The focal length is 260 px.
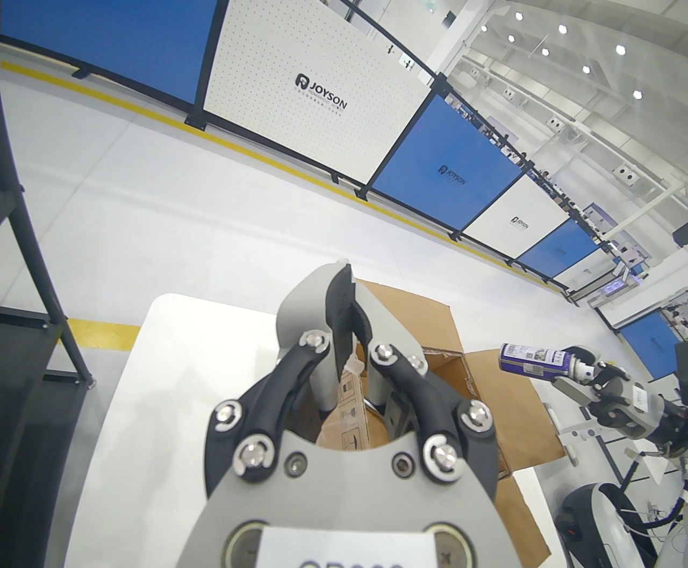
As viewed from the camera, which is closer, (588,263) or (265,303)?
(265,303)

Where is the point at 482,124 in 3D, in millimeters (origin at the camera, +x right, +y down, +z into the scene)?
(1141, -1384, 2157)

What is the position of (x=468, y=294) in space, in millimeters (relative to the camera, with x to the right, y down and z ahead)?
(1155, 99, 2489)

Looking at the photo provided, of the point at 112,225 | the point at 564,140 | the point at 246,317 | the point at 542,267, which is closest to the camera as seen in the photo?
the point at 246,317

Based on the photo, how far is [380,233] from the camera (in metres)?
2.297

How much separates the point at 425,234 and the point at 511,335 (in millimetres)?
1326

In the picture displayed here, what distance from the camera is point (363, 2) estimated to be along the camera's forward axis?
7.328 ft

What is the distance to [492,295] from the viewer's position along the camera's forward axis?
2.776 meters

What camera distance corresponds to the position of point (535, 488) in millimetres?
643

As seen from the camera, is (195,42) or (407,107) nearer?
(195,42)

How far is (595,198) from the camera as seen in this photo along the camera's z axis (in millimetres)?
5020

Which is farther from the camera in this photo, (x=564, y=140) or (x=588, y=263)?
(x=564, y=140)

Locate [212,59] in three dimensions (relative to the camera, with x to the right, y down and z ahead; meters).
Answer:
(-0.891, -1.445, 1.558)

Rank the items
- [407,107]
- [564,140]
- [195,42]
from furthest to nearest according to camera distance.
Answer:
1. [564,140]
2. [407,107]
3. [195,42]

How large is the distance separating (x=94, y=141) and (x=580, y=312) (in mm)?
6515

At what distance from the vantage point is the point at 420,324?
532mm

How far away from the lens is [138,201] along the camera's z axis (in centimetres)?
122.2

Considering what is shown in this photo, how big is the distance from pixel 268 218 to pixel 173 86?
1.136 metres

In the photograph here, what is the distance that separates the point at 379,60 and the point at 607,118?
20.154 feet

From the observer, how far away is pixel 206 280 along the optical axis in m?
1.169

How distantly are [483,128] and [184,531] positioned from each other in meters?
2.870

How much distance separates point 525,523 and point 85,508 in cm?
60.2

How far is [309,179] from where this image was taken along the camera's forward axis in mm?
2214
